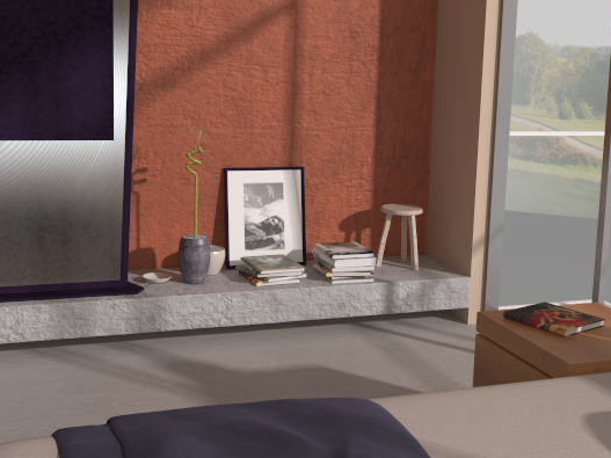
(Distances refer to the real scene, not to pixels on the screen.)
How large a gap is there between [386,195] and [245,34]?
1.27 metres

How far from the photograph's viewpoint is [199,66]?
5.54 meters

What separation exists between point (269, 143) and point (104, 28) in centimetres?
121

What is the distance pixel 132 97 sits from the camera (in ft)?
16.6

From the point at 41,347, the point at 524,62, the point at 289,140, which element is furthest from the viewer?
the point at 524,62

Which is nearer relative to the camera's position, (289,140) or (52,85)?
(52,85)

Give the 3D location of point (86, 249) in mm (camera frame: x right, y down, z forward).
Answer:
(-1052, 97, 5063)

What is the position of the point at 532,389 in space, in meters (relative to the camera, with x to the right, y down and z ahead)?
(0.69, 0.48, 3.10)

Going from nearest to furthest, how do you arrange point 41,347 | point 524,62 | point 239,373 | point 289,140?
point 239,373 < point 41,347 < point 289,140 < point 524,62

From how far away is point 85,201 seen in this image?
5.03 metres

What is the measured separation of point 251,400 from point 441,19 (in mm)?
2596

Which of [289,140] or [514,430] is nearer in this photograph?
[514,430]

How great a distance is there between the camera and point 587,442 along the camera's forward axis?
2.71 metres

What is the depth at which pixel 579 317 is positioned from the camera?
3.80 m

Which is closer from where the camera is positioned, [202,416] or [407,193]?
[202,416]

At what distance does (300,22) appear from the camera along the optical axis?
5.67m

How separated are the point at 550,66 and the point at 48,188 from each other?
18.3 meters

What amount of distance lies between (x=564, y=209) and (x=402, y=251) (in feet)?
55.6

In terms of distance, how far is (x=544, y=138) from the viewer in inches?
867

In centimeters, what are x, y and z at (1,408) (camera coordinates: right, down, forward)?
(-125, 74, 440)

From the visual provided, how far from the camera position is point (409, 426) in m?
2.80

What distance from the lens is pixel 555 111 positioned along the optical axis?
2184 centimetres

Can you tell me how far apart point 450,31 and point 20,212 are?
2.55 m
